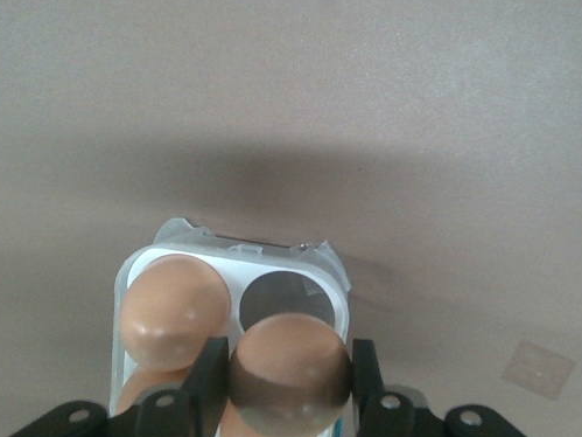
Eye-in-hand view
pixel of the box = [139, 265]
the spot at pixel [32, 229] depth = 242 mm.
